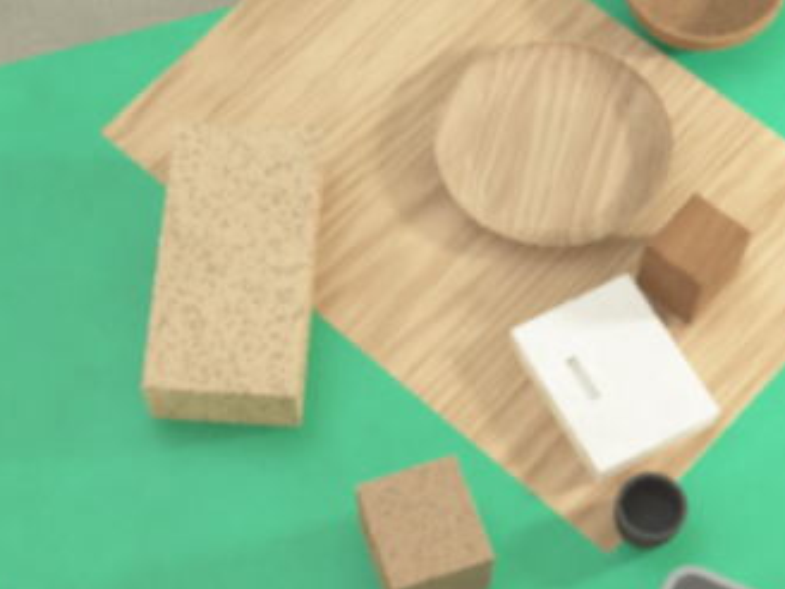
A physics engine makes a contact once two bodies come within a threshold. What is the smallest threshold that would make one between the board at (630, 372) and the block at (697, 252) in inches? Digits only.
0.2
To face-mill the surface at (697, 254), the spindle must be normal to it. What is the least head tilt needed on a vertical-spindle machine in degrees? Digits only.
0
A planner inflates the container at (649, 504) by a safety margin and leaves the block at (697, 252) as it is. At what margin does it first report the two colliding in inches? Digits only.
4.2
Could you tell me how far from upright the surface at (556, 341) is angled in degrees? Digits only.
90
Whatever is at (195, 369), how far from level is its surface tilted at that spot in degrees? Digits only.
0
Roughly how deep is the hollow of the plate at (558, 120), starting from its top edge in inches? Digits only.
0.6
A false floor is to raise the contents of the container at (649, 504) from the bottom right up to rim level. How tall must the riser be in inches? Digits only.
0.9
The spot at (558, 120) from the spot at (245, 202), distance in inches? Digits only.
8.5
